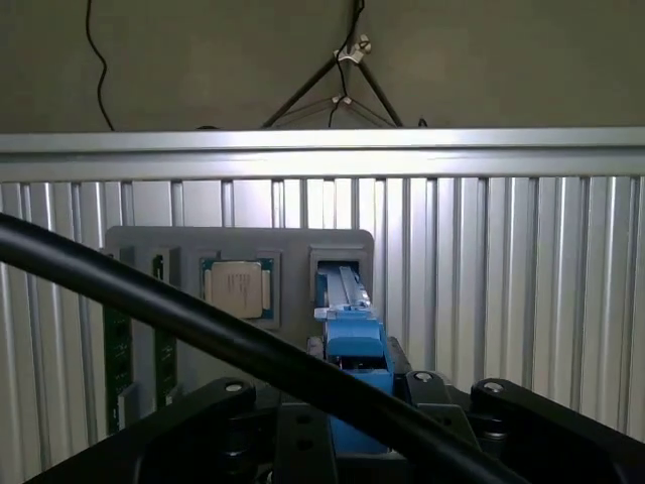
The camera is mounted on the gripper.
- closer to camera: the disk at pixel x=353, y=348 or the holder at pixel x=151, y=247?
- the disk
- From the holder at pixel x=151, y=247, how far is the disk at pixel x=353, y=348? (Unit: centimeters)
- 22.7 cm
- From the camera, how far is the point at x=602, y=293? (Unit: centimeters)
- 31.6 cm
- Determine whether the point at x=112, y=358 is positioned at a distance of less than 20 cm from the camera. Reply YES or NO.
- NO
